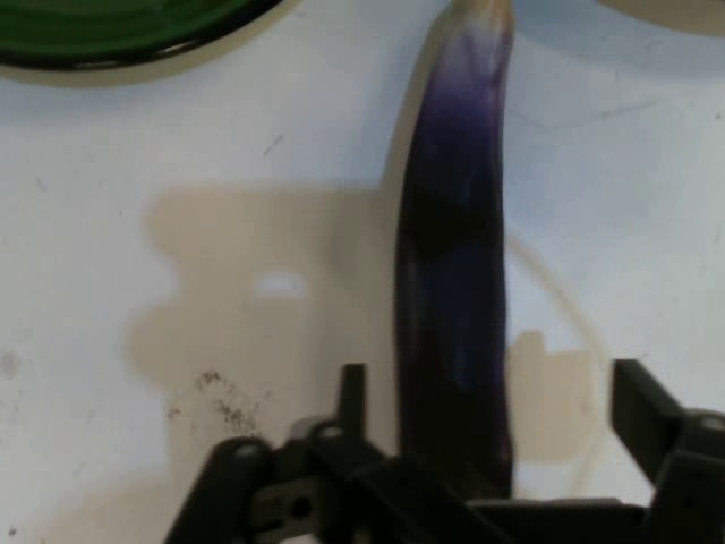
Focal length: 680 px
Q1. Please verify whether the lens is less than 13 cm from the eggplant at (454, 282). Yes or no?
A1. no

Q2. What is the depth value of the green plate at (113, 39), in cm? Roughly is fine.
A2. 23 cm

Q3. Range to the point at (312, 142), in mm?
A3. 244 mm

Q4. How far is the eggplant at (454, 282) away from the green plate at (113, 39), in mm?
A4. 138 mm

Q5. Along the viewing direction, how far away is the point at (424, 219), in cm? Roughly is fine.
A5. 23 cm

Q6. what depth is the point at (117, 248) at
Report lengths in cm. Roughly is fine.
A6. 24 cm

